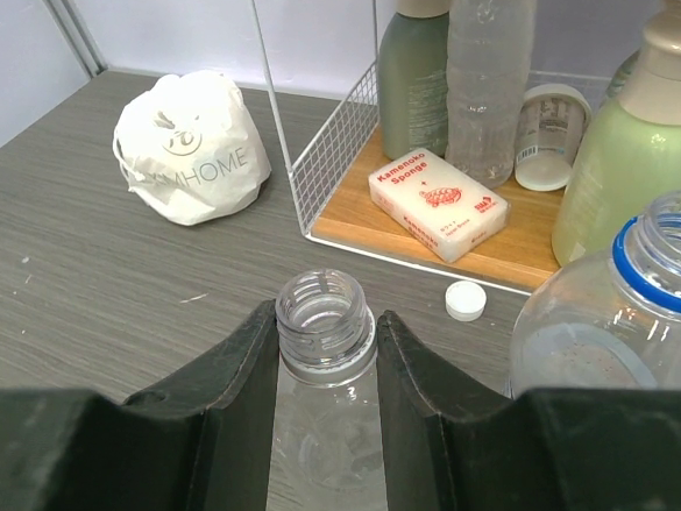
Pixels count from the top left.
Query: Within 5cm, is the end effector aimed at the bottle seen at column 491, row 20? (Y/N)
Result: N
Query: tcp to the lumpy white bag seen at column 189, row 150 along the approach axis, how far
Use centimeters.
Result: The lumpy white bag is 25.2cm ahead.
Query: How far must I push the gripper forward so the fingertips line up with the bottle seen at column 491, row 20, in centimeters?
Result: Something like 25.4cm.
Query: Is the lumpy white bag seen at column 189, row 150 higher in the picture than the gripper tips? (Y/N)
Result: Y.
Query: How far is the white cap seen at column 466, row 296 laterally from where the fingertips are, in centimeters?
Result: 10.4cm right, more or less.
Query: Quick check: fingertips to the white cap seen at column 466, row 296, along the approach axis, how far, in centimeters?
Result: Estimated 12.8cm.
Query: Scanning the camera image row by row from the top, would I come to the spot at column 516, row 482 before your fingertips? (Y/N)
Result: N.
